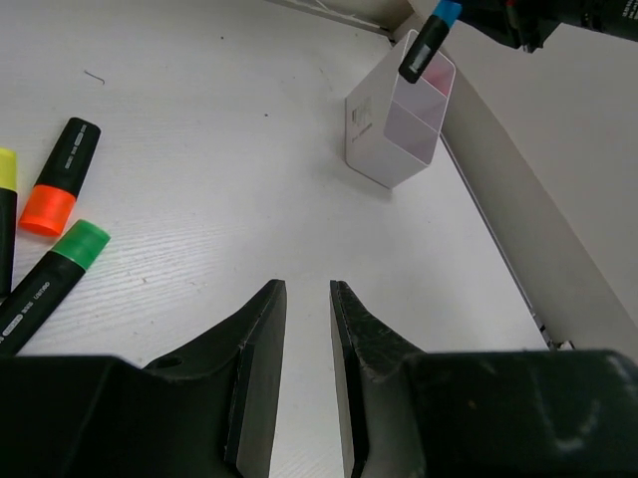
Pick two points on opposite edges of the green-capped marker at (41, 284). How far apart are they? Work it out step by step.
Real size ≈ 2.7 cm
Opposite edges: (29, 273), (61, 301)
Size in pixels = √((61 - 29)² + (301 - 273)²) = 43 px
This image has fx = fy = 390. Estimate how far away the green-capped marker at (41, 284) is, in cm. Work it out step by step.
Distance from the camera = focal length · real size / size in pixels = 390 · 2.7 / 43 = 24.5 cm
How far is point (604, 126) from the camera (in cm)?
62.3
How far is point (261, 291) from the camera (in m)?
0.129
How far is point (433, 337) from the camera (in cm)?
50.4
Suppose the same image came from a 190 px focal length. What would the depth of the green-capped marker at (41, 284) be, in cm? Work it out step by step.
Distance from the camera = focal length · real size / size in pixels = 190 · 2.7 / 43 = 11.9 cm
